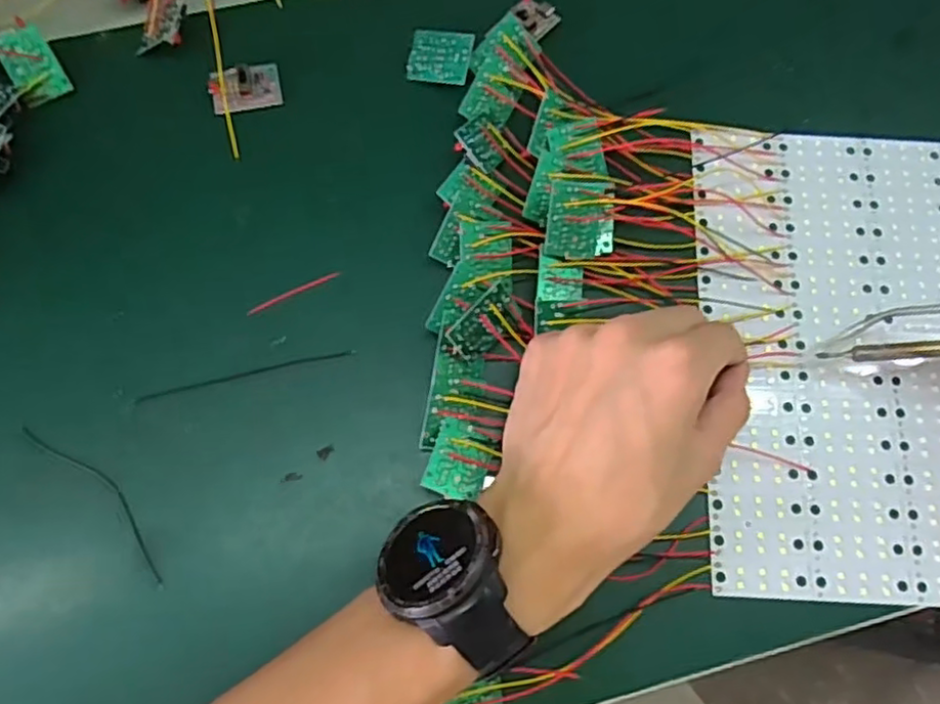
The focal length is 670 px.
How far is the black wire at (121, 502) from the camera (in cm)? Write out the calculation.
Endpoints: (22, 426), (163, 583)
True size ≈ 9.5 cm
Size in pixels = √((163 - 22)² + (583 - 426)²) = 211 px
Depth = focal length · true size / size in pixels = 670 · 9.5 / 211 = 30.2 cm
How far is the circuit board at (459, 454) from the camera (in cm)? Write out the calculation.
Endpoints: (468, 422), (442, 496)
True size ≈ 3.5 cm
Size in pixels = √((468 - 442)² + (496 - 422)²) = 78 px
Depth = focal length · true size / size in pixels = 670 · 3.5 / 78 = 30.1 cm
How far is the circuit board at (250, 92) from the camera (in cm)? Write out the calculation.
Endpoints: (208, 91), (280, 80)
True size ≈ 3.9 cm
Size in pixels = √((280 - 208)² + (91 - 80)²) = 73 px
Depth = focal length · true size / size in pixels = 670 · 3.9 / 73 = 35.8 cm
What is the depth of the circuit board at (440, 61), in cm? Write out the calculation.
Endpoints: (407, 58), (471, 58)
True size ≈ 3.4 cm
Size in pixels = 471 - 407 = 64 px
Depth = focal length · true size / size in pixels = 670 · 3.4 / 64 = 35.6 cm
